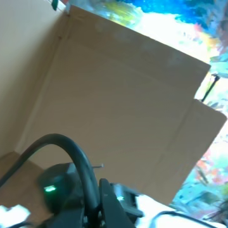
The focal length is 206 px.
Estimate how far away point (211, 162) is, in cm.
213.4
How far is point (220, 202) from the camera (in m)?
2.14
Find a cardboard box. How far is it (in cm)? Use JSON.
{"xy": [132, 95], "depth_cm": 87.8}
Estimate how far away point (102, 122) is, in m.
0.94
